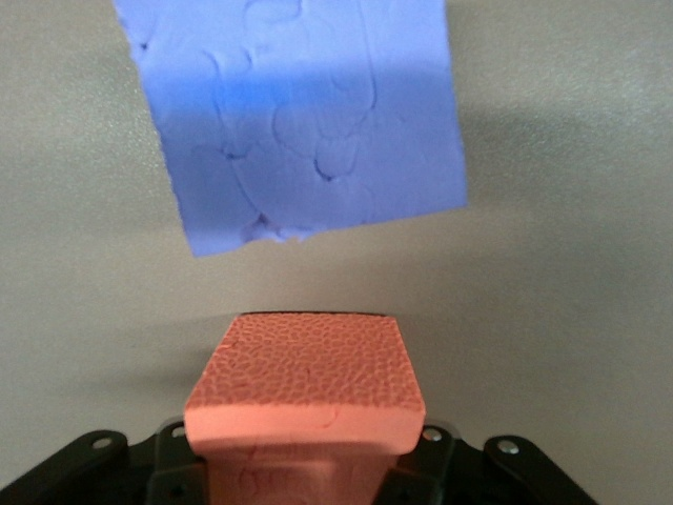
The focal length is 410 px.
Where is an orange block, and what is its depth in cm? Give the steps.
Pixel: (305, 405)
Edge pixels: (185, 408), (424, 408)
Apparent size = 424 - 185 = 239 px
Physical size: about 5.6 cm
Depth = focal length * physical size / apparent size = 410 * 5.6 / 239 = 9.6 cm
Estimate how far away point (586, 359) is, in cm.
16.5
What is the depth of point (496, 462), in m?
0.102
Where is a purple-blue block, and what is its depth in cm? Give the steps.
Pixel: (305, 118)
Edge pixels: (157, 128), (451, 91)
Apparent size = sqrt((451 - 157)^2 + (128 - 91)^2) = 296 px
Physical size: about 5.9 cm
Depth = focal length * physical size / apparent size = 410 * 5.9 / 296 = 8.2 cm
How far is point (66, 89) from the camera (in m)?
0.133
